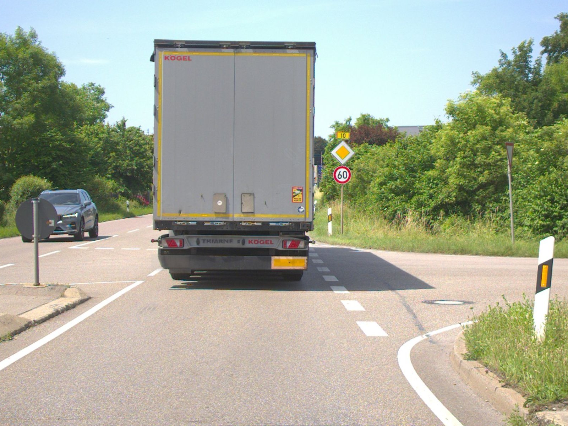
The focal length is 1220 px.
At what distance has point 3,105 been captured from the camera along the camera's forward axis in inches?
2679

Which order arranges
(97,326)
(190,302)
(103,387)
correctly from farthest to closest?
(190,302) → (97,326) → (103,387)

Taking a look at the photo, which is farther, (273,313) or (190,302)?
(190,302)

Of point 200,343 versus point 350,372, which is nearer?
point 350,372

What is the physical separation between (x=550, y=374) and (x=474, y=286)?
12.7 metres

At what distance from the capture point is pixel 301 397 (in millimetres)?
9144

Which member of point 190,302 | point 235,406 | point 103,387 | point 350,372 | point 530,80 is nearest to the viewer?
point 235,406

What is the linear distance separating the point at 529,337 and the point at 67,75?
61943 mm

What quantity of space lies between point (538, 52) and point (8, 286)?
6293cm

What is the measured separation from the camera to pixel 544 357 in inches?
340

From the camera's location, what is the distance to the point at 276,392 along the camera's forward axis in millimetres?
9394

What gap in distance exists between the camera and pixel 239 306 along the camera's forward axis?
16.8 meters

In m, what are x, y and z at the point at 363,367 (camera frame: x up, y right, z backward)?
(-1.37, 0.71, -10.87)

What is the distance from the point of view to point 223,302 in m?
17.3

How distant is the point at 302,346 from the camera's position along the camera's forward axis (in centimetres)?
1235

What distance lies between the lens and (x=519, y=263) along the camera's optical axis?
92.1 ft

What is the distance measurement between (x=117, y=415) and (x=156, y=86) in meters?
11.1

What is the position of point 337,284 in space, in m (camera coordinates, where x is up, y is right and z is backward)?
(-1.24, 0.93, -21.33)

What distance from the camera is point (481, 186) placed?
4231cm

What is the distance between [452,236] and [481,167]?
737 centimetres

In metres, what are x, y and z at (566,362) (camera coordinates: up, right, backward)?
(-1.01, 1.91, -8.24)

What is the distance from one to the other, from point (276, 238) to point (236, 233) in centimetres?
76

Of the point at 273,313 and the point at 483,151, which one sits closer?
the point at 273,313
